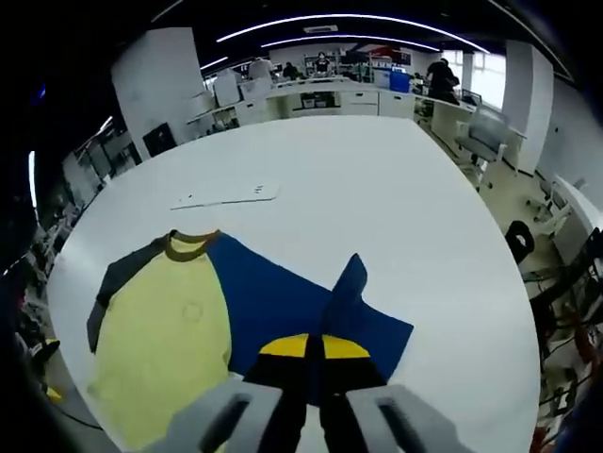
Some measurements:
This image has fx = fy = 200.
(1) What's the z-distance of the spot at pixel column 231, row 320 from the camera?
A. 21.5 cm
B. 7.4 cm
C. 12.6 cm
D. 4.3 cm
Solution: A
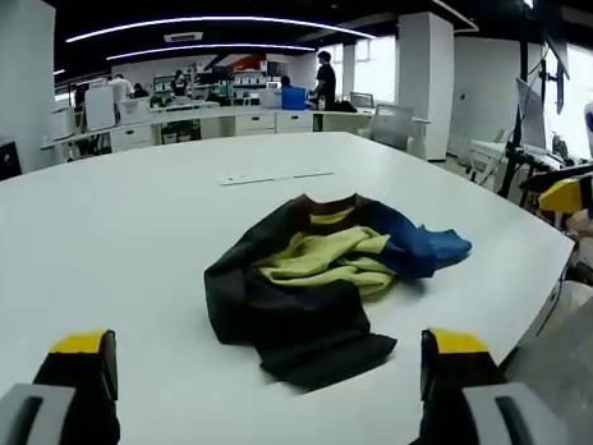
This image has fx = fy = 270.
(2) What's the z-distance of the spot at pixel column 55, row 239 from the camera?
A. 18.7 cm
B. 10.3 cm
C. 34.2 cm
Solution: C
